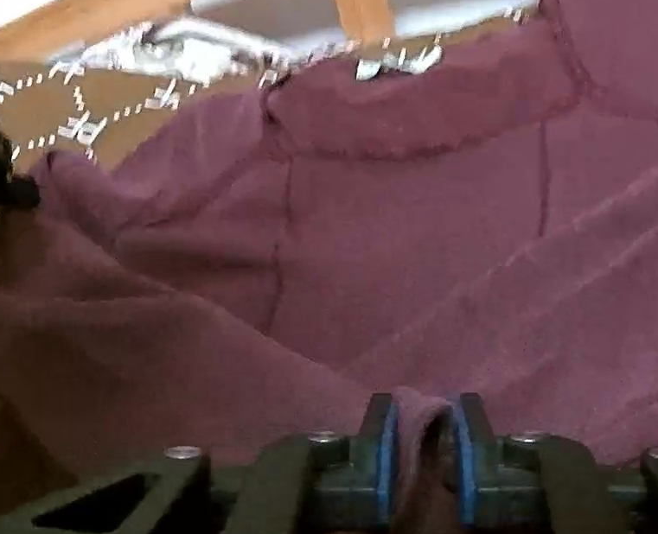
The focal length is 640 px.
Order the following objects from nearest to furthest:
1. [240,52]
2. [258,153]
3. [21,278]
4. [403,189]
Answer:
1. [21,278]
2. [403,189]
3. [258,153]
4. [240,52]

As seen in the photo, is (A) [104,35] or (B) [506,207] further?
(A) [104,35]

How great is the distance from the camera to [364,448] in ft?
0.346

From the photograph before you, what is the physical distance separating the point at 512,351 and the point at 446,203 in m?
0.100

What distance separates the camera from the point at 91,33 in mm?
595

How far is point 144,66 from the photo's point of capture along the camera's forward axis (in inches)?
21.27

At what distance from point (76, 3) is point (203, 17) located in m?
0.139

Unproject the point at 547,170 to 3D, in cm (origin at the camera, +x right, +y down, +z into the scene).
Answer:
(9.8, -4.4, 27.9)

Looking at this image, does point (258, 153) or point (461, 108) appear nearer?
point (461, 108)

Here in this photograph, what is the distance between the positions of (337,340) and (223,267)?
8.9 cm

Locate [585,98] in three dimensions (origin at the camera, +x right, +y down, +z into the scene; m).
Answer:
(0.129, -0.087, 0.303)

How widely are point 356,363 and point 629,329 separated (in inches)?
3.84

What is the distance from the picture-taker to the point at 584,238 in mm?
230

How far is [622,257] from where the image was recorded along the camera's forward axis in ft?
0.693

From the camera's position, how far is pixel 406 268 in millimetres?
268

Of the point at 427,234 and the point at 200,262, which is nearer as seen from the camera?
the point at 427,234

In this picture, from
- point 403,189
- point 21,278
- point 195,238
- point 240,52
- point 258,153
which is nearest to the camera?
point 21,278

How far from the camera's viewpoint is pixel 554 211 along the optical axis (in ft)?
0.847

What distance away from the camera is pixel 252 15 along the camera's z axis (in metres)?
0.584

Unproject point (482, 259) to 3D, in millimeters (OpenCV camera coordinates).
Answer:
(61, -3, 255)

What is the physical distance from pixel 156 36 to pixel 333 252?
1.273 feet

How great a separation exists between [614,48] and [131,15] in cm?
46.3

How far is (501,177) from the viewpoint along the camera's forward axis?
28.8 cm
